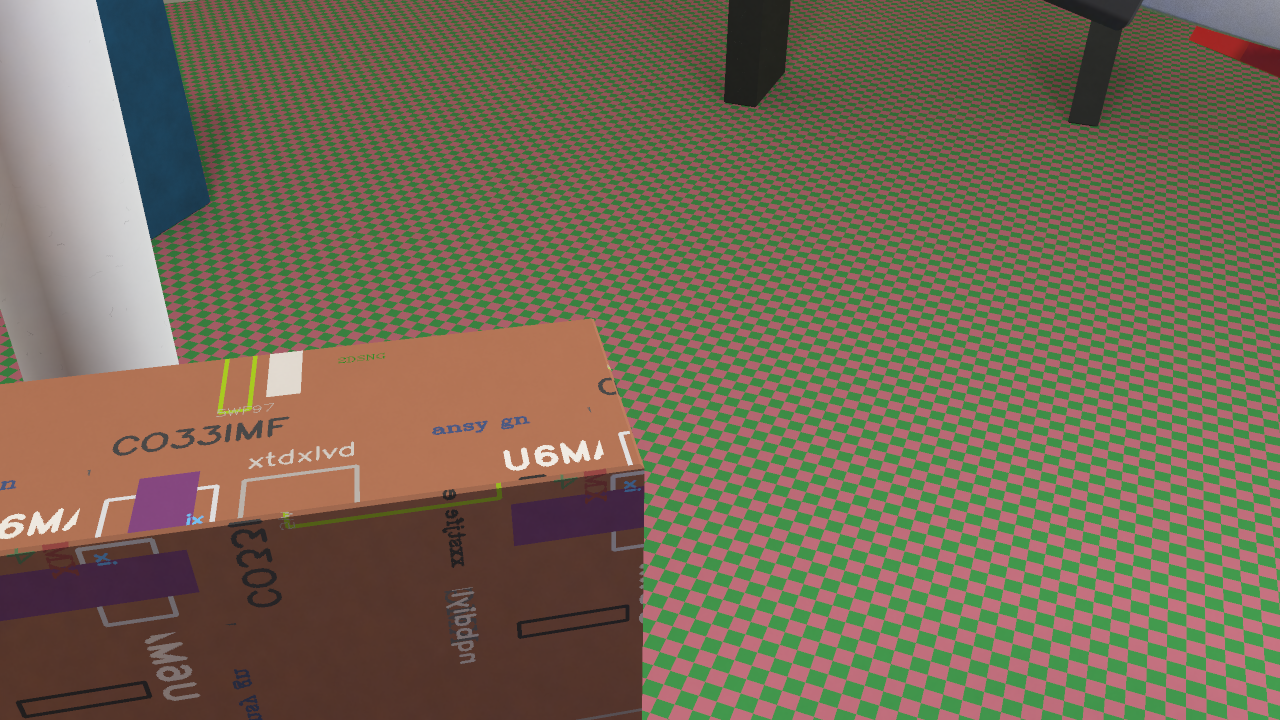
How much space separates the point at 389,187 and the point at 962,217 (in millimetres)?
1186

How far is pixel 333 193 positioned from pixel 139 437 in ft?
7.185

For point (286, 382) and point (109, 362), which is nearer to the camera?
point (286, 382)

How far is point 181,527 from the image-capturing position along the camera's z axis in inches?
9.03

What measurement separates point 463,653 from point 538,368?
0.230ft

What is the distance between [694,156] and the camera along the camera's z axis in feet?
8.231

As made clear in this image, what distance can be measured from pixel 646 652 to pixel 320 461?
1147 mm

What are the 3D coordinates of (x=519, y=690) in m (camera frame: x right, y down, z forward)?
(-0.030, 0.082, 0.278)

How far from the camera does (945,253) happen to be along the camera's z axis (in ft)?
7.056

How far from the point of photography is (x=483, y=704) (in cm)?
27.8

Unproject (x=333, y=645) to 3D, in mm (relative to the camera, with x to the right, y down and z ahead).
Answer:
(-70, 65, 256)

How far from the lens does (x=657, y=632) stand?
1369 mm

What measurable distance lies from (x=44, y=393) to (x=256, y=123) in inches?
100.92

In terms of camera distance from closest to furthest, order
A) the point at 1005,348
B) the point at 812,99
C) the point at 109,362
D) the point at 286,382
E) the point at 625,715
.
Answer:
the point at 286,382
the point at 625,715
the point at 109,362
the point at 1005,348
the point at 812,99

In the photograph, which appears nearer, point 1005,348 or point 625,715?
point 625,715

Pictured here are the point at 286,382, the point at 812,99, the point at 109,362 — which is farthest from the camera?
the point at 812,99

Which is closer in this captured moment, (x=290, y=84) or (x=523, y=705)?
(x=523, y=705)

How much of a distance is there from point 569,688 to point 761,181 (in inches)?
86.28

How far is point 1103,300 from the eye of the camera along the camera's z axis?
6.602ft

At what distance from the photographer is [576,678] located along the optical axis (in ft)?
0.920

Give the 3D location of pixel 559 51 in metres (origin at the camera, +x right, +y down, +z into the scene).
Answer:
(-0.219, -0.841, 3.067)

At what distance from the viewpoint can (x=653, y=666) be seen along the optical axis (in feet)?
4.351

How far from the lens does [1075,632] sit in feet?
4.504
